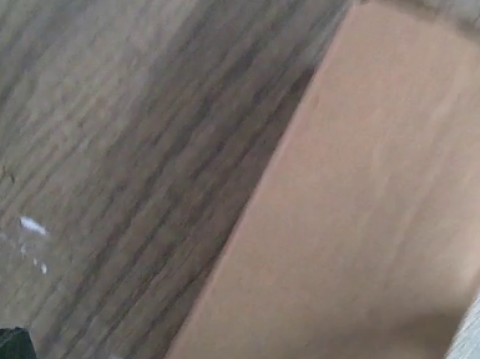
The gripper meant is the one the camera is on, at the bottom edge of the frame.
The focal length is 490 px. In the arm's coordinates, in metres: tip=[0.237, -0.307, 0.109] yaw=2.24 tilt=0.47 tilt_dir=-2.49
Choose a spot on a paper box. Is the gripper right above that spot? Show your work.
Paper box: pixel (378, 236)
Where the gripper would land: (260, 344)
Error right in the picture ≈ 0.024 m
Error up in the picture ≈ 0.023 m
Picture right, in the arm's axes = (cos(yaw), sin(yaw)) = (cos(2.24), sin(2.24)) = (-0.620, 0.784)
Picture up, in the arm's axes = (-sin(yaw), cos(yaw)) = (-0.784, -0.620)
Move = error right × picture right + error up × picture up = 0.024 × (-0.620, 0.784) + 0.023 × (-0.784, -0.620) = (-0.033, 0.005) m
New position = tip + move = (0.237, -0.307) + (-0.033, 0.005) = (0.204, -0.302) m
Length of the move = √((-0.033)² + 0.005²) = 0.033 m
Lined up (within 0.02 m)? 0.033 ≥ 0.02, so no
